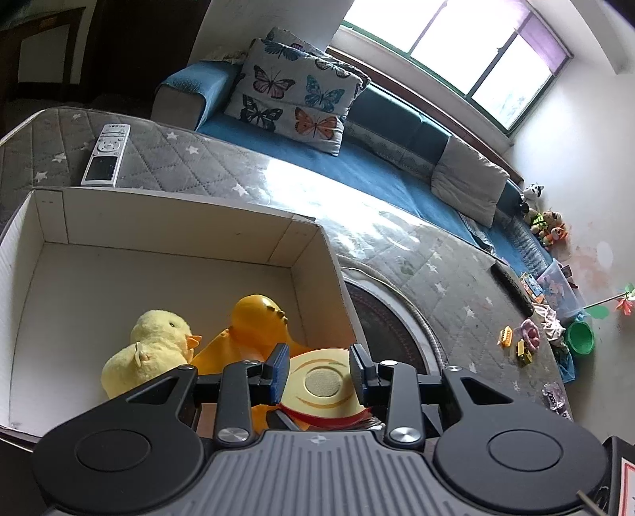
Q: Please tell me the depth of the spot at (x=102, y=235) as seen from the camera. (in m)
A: About 0.207 m.
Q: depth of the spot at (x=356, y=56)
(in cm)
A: About 175.3 cm.
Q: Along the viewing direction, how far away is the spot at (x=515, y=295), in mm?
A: About 583 mm.
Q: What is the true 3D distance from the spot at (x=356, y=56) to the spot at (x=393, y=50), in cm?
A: About 35.8 cm.
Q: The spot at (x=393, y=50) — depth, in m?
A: About 1.787 m.
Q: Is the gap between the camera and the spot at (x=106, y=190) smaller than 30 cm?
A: Yes.
